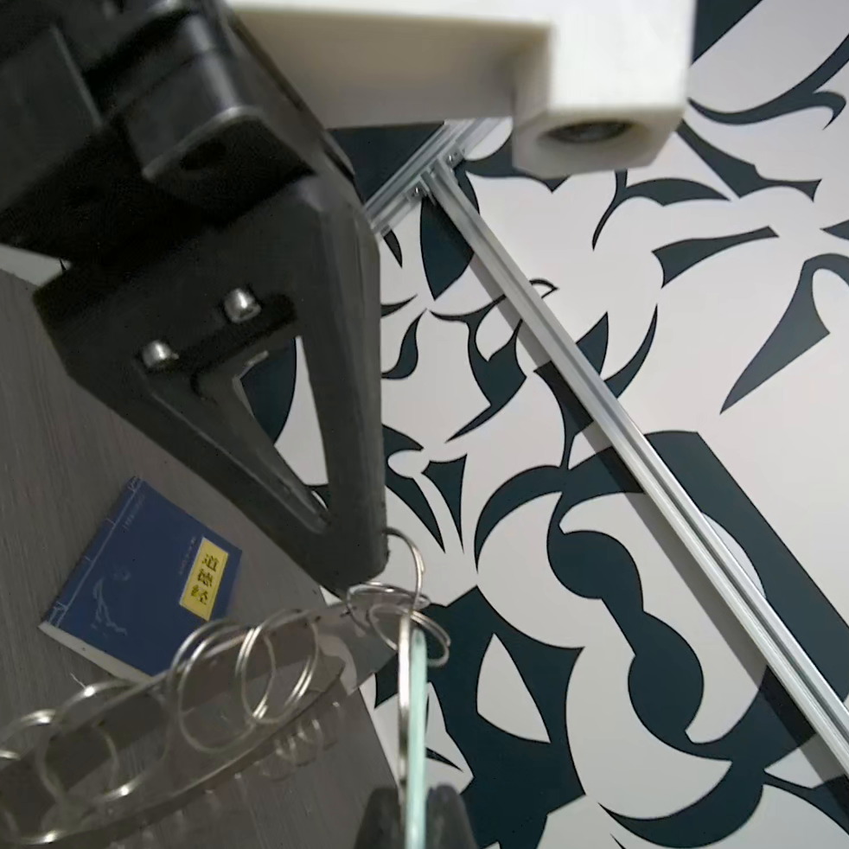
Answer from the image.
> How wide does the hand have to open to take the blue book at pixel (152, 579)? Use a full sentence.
In reality, the blue book at pixel (152, 579) is 110 mm wide.
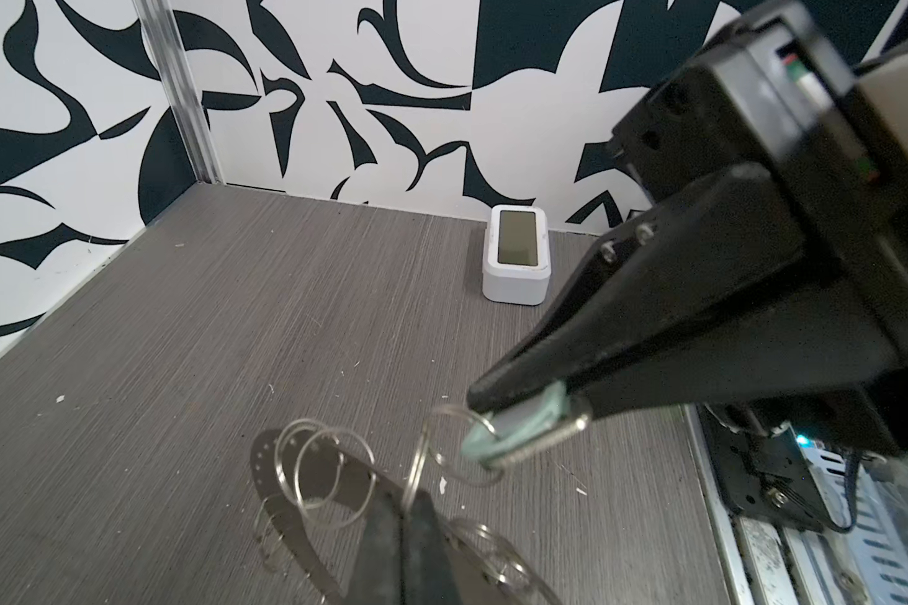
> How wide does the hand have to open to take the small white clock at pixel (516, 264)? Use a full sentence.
In reality, the small white clock at pixel (516, 264) is 76 mm wide.
